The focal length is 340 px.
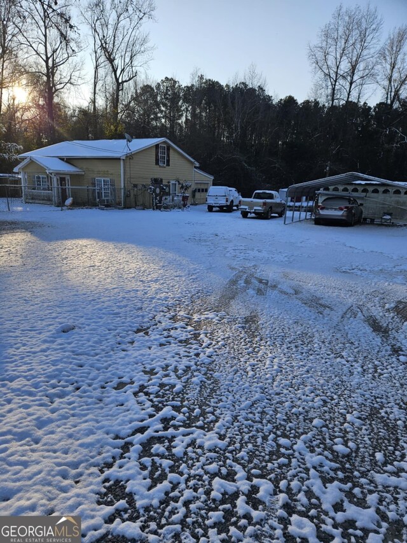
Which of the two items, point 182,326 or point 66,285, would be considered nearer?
point 182,326

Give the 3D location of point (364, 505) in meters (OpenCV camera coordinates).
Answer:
(1.07, 1.55, 2.23)

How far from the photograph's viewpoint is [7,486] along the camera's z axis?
2213 mm

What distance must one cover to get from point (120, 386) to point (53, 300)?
109 inches

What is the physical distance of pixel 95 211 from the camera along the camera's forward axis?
21625 mm

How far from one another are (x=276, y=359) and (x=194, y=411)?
55.5 inches

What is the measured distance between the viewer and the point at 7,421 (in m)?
2.81

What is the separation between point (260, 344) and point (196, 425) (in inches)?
70.4

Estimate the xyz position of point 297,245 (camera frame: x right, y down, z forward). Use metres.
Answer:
(3.39, -0.94, 12.05)

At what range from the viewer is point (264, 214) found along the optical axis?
827 inches

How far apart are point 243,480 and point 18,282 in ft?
18.6

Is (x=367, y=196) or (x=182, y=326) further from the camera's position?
(x=367, y=196)

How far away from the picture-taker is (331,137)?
40312mm

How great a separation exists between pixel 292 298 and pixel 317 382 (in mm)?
2860

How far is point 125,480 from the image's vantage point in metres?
2.34

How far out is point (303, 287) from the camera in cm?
709

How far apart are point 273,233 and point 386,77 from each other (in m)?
35.7

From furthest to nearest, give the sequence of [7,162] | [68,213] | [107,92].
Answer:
[107,92] > [7,162] > [68,213]

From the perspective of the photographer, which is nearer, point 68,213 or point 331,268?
point 331,268

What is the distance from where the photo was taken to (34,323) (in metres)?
4.67

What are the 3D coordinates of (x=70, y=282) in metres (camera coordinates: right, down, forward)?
(-2.57, 0.22, 6.51)

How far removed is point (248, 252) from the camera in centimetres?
1059

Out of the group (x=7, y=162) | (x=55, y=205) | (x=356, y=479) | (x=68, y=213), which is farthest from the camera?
(x=7, y=162)
